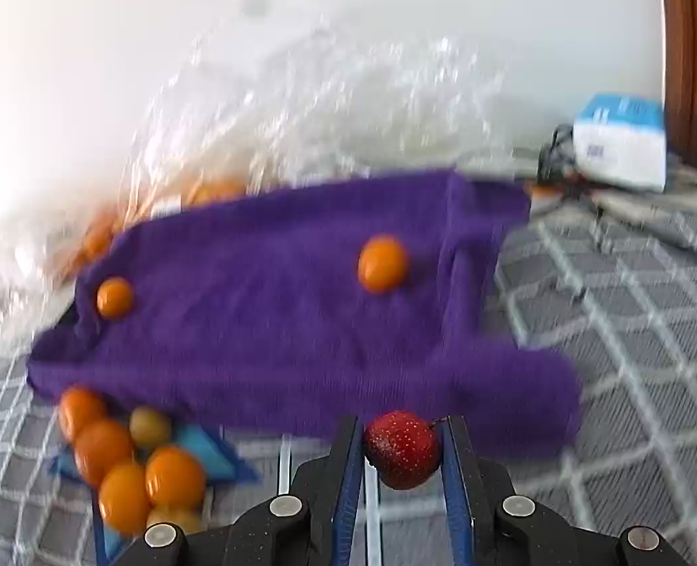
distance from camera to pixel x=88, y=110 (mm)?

450 millimetres

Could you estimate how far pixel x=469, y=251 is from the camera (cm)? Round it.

22 centimetres

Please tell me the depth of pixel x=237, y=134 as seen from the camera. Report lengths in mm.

430 millimetres

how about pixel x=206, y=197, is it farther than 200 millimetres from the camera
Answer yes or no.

yes

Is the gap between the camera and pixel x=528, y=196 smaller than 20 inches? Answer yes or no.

yes

